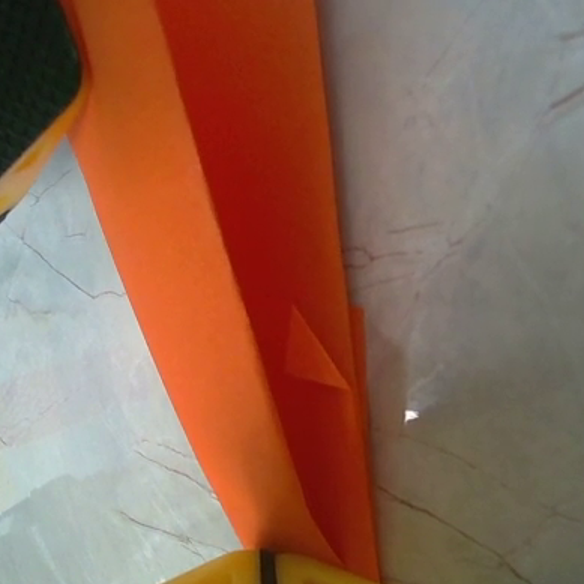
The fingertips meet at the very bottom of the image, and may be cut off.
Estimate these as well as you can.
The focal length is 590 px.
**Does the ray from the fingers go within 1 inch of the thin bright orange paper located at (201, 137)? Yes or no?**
No

